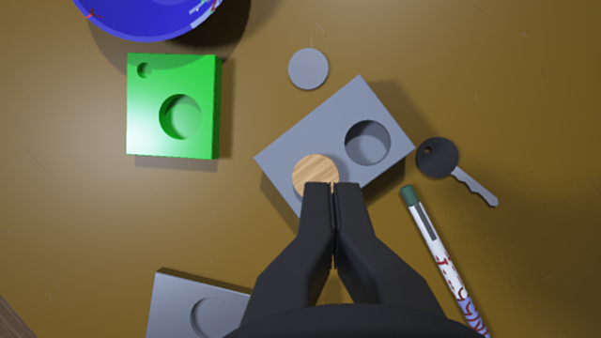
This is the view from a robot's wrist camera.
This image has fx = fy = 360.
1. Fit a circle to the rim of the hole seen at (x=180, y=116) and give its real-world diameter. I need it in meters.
0.029
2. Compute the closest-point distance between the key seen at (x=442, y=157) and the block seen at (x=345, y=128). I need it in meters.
0.006
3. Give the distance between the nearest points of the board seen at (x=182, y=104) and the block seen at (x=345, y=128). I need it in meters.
0.031
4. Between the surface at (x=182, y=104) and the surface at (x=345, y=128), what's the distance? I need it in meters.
0.108
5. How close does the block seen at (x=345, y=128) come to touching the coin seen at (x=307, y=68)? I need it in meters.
0.013
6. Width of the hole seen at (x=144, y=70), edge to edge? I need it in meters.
0.010
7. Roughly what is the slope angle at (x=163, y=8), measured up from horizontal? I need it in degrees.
42
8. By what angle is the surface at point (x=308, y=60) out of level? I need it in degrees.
0
